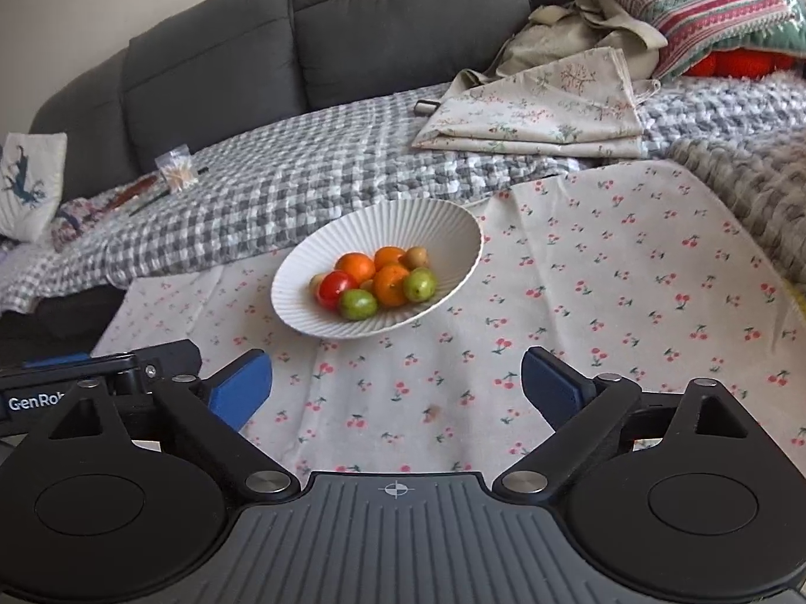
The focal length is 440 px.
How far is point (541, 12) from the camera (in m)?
0.76
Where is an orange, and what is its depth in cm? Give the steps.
Location: (388, 281)
Edges: (388, 306), (392, 263)
Size in the image = sqrt((392 - 388)**2 + (306 - 263)**2) = 43 px
True size ~ 3.8 cm
Distance = focal length * true size / size in the image = 440 * 3.8 / 43 = 38.9 cm
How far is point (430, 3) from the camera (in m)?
0.87
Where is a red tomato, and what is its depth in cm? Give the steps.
Location: (336, 281)
Edges: (320, 304), (348, 274)
Size in the image = sqrt((348 - 320)**2 + (304 - 274)**2) = 41 px
True size ~ 3.8 cm
Distance = focal length * true size / size in the image = 440 * 3.8 / 41 = 40.8 cm
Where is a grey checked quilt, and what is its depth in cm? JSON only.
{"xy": [274, 183], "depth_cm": 61.7}
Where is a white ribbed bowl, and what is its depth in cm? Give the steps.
Location: (444, 228)
Edges: (276, 313), (478, 224)
Size in the image = sqrt((478 - 276)**2 + (313 - 224)**2) = 221 px
True size ~ 21.0 cm
Distance = focal length * true size / size in the image = 440 * 21.0 / 221 = 41.8 cm
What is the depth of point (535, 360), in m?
0.12
